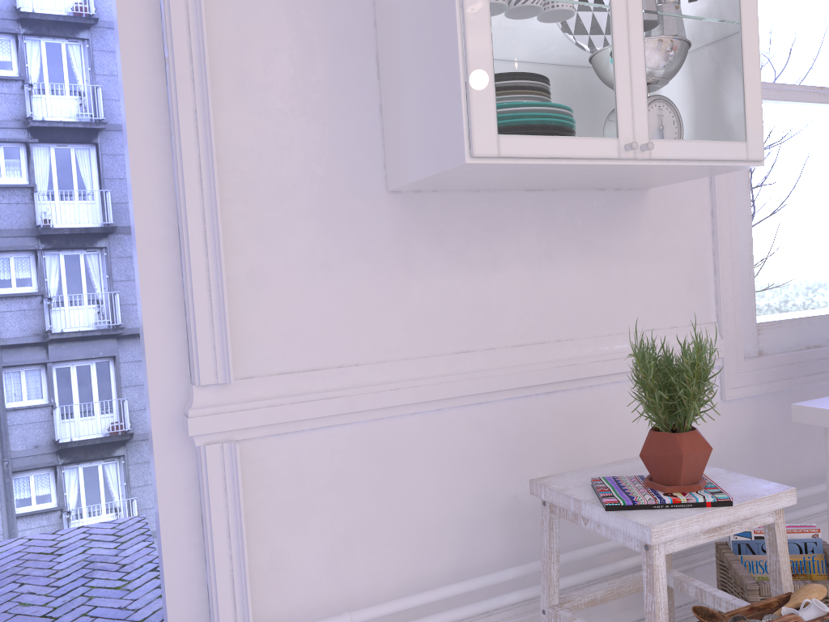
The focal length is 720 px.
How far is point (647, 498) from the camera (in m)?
1.501
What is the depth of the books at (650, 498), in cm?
150.5
